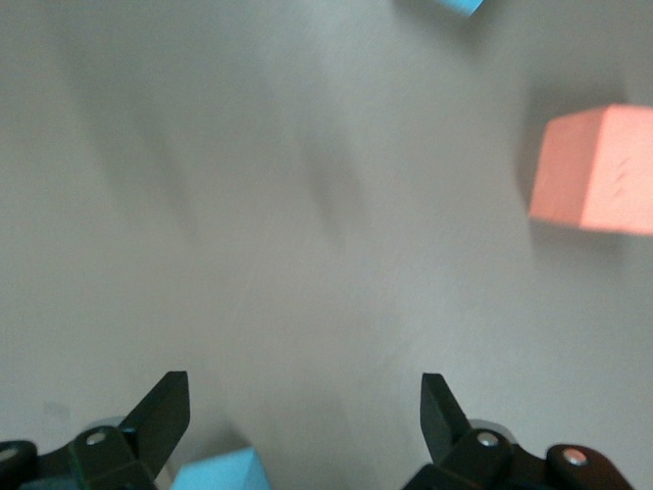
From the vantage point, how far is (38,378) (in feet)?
0.960

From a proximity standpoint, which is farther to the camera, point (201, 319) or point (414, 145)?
point (201, 319)

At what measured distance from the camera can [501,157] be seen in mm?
261

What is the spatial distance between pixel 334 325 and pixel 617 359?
20.7 centimetres

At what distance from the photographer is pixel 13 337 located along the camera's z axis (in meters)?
0.287

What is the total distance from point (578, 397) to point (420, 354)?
122 millimetres

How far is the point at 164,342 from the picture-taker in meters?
0.286

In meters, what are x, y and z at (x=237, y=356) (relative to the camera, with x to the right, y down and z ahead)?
(-0.067, 0.078, 0.287)

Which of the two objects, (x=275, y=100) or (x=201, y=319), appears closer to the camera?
(x=275, y=100)

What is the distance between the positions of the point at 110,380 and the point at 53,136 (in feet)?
0.581

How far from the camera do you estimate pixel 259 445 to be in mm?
300

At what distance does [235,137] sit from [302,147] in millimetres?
45

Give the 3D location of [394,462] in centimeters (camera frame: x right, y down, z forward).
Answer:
(4.9, 16.3, 30.0)

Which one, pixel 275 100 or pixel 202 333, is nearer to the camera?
pixel 275 100

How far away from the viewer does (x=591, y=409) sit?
291 millimetres

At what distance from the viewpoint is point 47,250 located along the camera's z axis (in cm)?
27.6

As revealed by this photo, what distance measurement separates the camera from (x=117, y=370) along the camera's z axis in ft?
0.954

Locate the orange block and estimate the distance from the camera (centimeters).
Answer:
(598, 168), 20.5 centimeters
